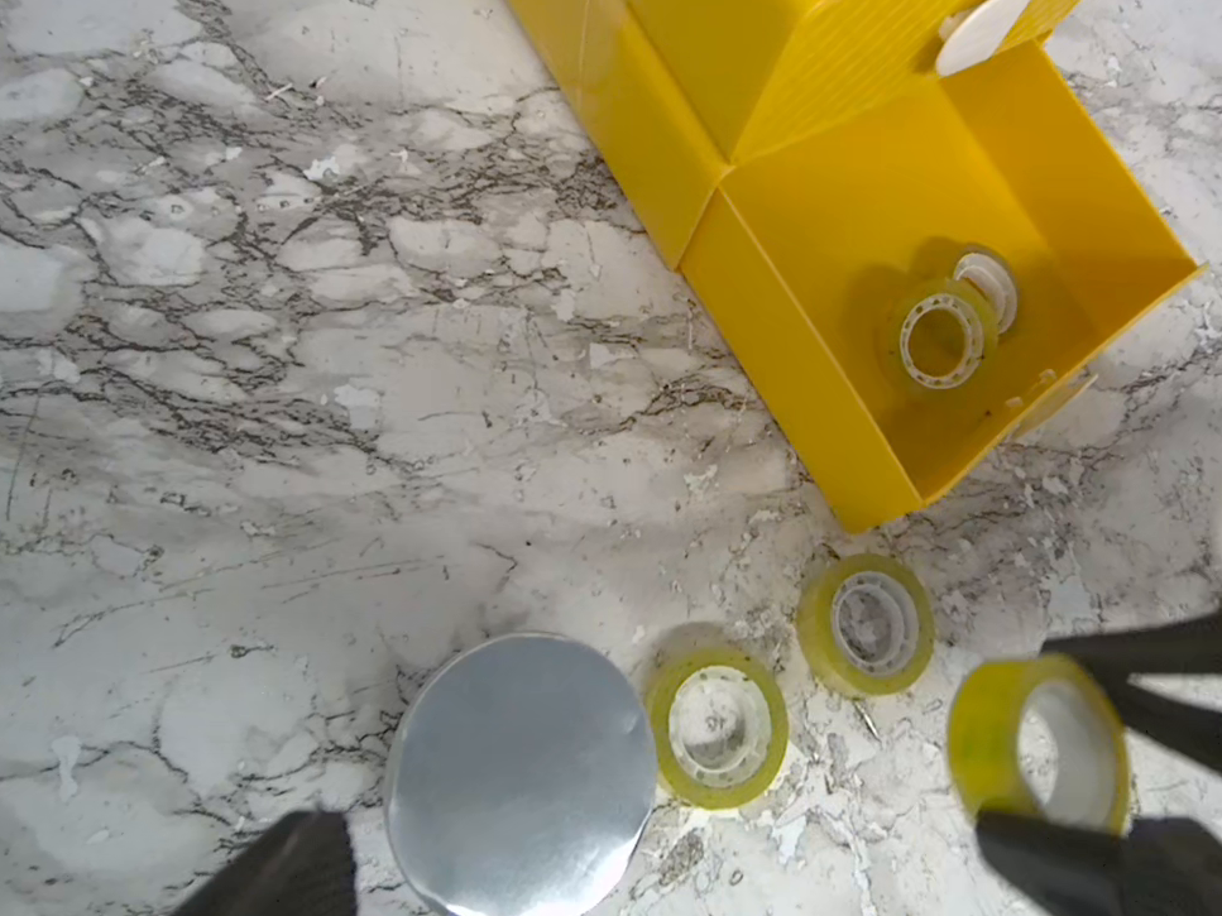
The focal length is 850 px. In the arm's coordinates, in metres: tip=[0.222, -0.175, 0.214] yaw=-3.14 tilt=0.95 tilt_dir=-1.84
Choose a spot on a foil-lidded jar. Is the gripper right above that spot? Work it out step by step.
Foil-lidded jar: at (518, 781)
Going straight down, the gripper lands at: (560, 824)
Error right in the picture ~ -0.010 m
Error up in the picture ~ 0.009 m
Picture right, in the arm's axes = (cos(yaw), sin(yaw)) = (cos(-3.14), sin(-3.14)) = (-1.000, -0.002)
Picture up, in the arm's axes = (-sin(yaw), cos(yaw)) = (0.002, -1.000)
Move = error right * picture right + error up * picture up = -0.010 * (-1.000, -0.002) + 0.009 * (0.002, -1.000) = (0.010, -0.009) m
New position = tip + move = (0.222, -0.175) + (0.010, -0.009) = (0.232, -0.184) m
Length of the move = sqrt(0.010**2 + (-0.009)**2) = 0.013 m
Lined up (within 0.02 m)? 0.013 < 0.02, so yes
